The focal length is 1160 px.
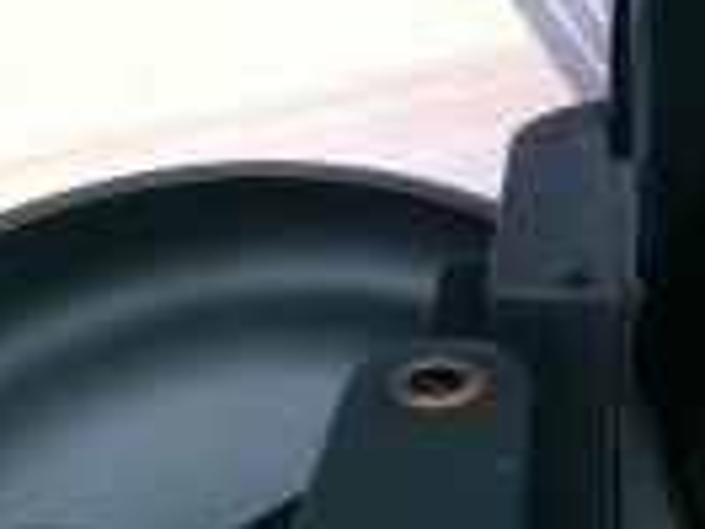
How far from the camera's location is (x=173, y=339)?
0.248 meters

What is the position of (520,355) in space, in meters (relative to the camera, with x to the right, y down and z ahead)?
(0.012, 0.006, 0.079)

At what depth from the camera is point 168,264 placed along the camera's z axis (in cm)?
24.7

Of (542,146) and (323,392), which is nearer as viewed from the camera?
(542,146)

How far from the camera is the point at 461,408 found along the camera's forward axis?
0.070 metres

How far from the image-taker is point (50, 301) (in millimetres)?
241

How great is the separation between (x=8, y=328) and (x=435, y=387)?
0.585 ft

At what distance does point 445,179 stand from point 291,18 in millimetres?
66

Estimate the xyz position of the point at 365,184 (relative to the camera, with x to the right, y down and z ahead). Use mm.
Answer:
(4, -17, 245)

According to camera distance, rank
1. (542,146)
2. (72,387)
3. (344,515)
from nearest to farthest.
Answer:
1. (344,515)
2. (542,146)
3. (72,387)

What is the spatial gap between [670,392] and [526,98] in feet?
0.751

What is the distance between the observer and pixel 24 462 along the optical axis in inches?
9.26

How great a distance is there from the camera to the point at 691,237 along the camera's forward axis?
4.15 inches

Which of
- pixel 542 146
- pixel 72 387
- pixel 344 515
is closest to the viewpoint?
pixel 344 515

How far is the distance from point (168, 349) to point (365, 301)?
40 millimetres

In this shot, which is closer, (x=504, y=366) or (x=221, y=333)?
(x=504, y=366)

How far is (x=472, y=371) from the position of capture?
0.074m

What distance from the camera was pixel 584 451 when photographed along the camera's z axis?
80 mm

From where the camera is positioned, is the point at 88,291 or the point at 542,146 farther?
the point at 88,291

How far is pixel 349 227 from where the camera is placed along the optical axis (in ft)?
0.818

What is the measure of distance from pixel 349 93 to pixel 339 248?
2.97 inches

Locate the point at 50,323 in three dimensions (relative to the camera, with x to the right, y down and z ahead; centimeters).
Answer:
(-5.6, 1.1, 24.1)

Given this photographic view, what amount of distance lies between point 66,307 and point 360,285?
57mm
